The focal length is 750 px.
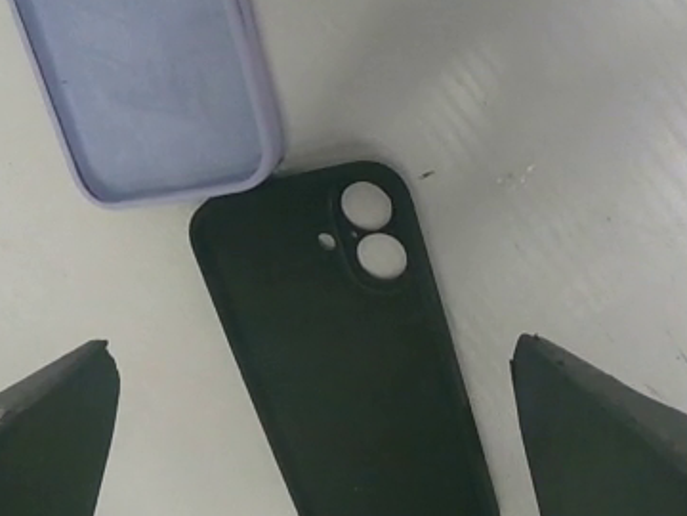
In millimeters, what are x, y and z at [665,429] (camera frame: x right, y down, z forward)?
(41, 22, 96)

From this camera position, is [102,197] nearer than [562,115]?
No

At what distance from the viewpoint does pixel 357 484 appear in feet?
0.895

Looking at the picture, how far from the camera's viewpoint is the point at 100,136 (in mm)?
249

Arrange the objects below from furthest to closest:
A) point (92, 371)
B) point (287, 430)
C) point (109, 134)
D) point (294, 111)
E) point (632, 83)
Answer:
point (287, 430)
point (109, 134)
point (294, 111)
point (632, 83)
point (92, 371)

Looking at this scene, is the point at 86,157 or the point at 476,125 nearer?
the point at 476,125

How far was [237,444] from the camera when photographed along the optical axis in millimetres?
290

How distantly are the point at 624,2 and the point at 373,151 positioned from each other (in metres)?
0.078

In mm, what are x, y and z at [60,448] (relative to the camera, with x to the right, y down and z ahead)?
(-45, 30, 115)

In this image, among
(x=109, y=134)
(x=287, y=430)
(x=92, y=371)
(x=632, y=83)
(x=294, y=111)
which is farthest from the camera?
(x=287, y=430)

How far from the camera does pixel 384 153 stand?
224 millimetres

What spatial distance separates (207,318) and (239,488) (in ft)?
0.257

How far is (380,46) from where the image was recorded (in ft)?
0.693

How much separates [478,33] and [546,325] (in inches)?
3.58

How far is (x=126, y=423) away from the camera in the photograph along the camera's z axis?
0.302 m

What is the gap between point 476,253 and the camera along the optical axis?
0.751 ft

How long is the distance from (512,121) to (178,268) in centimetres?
12.5

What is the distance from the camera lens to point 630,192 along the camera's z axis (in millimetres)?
210

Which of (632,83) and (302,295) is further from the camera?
(302,295)

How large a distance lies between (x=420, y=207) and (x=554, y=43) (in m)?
0.060

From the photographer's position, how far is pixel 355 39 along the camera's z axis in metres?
0.213

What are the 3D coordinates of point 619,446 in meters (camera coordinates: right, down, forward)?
(0.036, 0.024, 0.097)

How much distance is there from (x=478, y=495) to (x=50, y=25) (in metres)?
0.213
